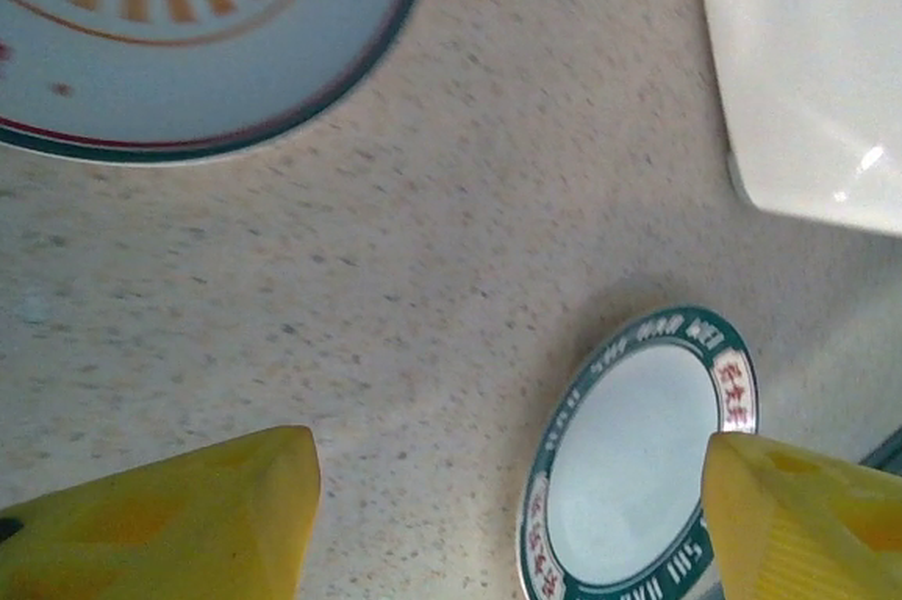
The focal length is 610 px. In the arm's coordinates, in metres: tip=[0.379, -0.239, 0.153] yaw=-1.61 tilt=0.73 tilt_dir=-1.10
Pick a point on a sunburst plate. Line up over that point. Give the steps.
Sunburst plate: pixel (157, 7)
Where the gripper would land: (257, 296)
Offset right in the picture ≈ -0.025 m
Offset up in the picture ≈ 0.088 m
Picture right, in the arm's axes = (cos(yaw), sin(yaw)) = (cos(-1.61), sin(-1.61)) = (-0.039, -0.999)
Picture up, in the arm's axes = (-sin(yaw), cos(yaw)) = (0.999, -0.039)
Move = offset right * picture right + offset up * picture up = -0.025 * (-0.039, -0.999) + 0.088 * (0.999, -0.039) = (0.089, 0.022) m
Goal = tip + move = (0.379, -0.239) + (0.089, 0.022) = (0.468, -0.217) m
Length of the move = sqrt(0.089^2 + 0.022^2) = 0.092 m
Already lined up (within 0.02 m)? 0.092 >= 0.02, so no
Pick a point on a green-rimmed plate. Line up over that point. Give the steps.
Green-rimmed plate: pixel (633, 467)
Where the gripper would land: (257, 296)
Offset right in the picture ≈ 0.189 m
Offset up in the picture ≈ -0.123 m
Picture right, in the arm's axes = (cos(yaw), sin(yaw)) = (cos(-1.61), sin(-1.61)) = (-0.039, -0.999)
Picture up, in the arm's axes = (-sin(yaw), cos(yaw)) = (0.999, -0.039)
Move = offset right * picture right + offset up * picture up = 0.189 * (-0.039, -0.999) + (-0.123) * (0.999, -0.039) = (-0.130, -0.184) m
Goal = tip + move = (0.379, -0.239) + (-0.130, -0.184) = (0.249, -0.423) m
Length of the move = sqrt((-0.130)^2 + (-0.184)^2) = 0.225 m
Already lined up (within 0.02 m)? 0.225 >= 0.02, so no
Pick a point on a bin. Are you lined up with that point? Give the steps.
Bin: pixel (852, 22)
Where the gripper would land: (257, 296)
Offset right in the picture ≈ 0.215 m
Offset up in the picture ≈ 0.100 m
Picture right, in the arm's axes = (cos(yaw), sin(yaw)) = (cos(-1.61), sin(-1.61)) = (-0.039, -0.999)
Picture up, in the arm's axes = (-sin(yaw), cos(yaw)) = (0.999, -0.039)
Move = offset right * picture right + offset up * picture up = 0.215 * (-0.039, -0.999) + 0.100 * (0.999, -0.039) = (0.092, -0.219) m
Goal = tip + move = (0.379, -0.239) + (0.092, -0.219) = (0.471, -0.458) m
Length of the move = sqrt(0.092^2 + (-0.219)^2) = 0.238 m
Lined up (within 0.02 m)? 0.238 >= 0.02, so no
